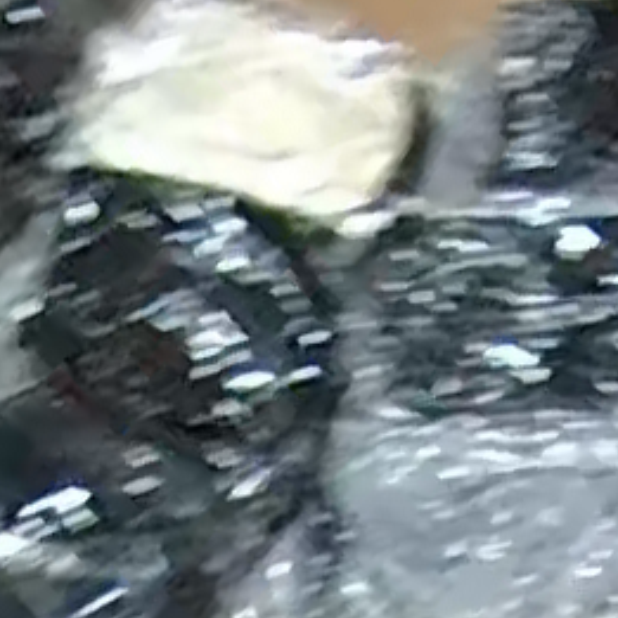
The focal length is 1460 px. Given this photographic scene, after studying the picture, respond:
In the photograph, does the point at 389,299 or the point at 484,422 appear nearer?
the point at 484,422

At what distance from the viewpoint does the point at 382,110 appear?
1125 millimetres

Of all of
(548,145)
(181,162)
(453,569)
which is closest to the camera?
(453,569)

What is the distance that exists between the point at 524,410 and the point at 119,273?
322 mm

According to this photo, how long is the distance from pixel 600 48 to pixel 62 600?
0.632 metres

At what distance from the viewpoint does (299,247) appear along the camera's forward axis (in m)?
1.070

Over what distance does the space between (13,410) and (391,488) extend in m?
0.284

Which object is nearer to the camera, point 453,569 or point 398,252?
point 453,569

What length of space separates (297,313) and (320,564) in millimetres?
210

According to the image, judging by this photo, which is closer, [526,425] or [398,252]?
[526,425]

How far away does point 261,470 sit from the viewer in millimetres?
949

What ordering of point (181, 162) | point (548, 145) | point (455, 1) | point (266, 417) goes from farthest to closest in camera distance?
1. point (455, 1)
2. point (181, 162)
3. point (548, 145)
4. point (266, 417)

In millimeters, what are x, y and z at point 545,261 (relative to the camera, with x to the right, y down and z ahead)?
(165, -33, 1009)

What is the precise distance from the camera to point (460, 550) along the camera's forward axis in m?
0.844

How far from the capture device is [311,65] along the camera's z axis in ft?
3.799

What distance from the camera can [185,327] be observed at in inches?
40.08

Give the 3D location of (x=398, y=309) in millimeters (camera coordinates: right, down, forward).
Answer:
(62, 0, 1007)

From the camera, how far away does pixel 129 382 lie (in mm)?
1012

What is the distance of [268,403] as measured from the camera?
97.0cm

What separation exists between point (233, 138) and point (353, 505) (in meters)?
0.373

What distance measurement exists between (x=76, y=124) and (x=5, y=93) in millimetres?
60

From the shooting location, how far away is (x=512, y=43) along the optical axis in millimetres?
1156

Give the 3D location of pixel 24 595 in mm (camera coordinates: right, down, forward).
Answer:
(-149, 151, 775)
